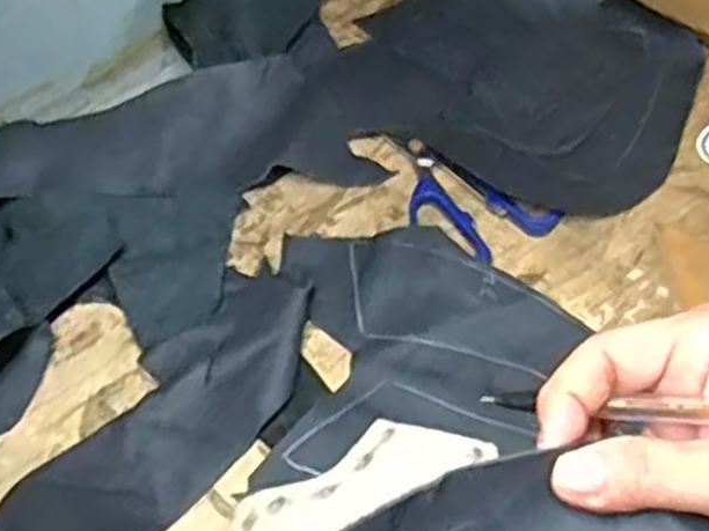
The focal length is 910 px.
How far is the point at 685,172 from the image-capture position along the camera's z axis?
1.884 ft

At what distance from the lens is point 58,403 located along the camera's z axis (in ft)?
1.731

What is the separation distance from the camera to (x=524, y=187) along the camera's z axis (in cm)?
58.1

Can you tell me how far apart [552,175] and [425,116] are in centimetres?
10.1

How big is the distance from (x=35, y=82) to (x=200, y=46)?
0.110 m

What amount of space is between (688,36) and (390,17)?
0.735ft

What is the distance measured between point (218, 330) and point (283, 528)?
0.123 metres

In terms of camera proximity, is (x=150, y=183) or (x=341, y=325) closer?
(x=341, y=325)

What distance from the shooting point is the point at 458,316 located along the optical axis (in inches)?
20.61

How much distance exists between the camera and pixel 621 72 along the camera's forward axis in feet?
2.066

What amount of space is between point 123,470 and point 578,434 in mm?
303

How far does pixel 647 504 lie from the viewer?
245 mm

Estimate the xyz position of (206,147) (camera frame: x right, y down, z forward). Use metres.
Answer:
(-0.095, -0.079, 0.619)

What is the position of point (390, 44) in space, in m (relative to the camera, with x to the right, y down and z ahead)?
(0.029, -0.165, 0.670)

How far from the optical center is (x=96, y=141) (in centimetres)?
59.2

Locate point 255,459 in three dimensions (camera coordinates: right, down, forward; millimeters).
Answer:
(-50, 102, 494)

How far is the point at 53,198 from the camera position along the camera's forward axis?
1.884ft

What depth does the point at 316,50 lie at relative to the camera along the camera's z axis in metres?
0.680

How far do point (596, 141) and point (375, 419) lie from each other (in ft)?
0.812
